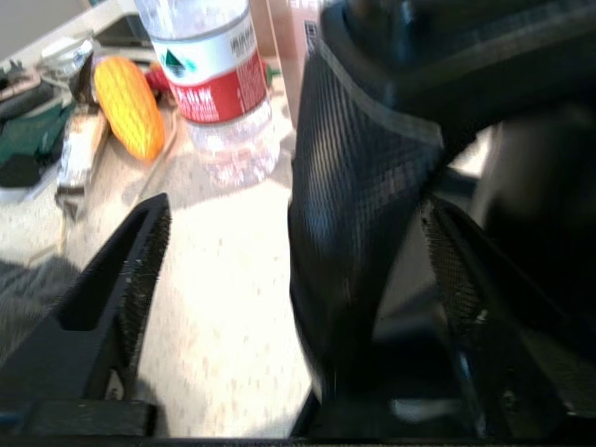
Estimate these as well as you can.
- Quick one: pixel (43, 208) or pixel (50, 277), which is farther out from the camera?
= pixel (43, 208)
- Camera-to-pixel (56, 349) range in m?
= 0.070
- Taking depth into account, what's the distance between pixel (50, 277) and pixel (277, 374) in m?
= 0.139
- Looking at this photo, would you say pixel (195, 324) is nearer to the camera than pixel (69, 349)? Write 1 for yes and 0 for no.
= 0
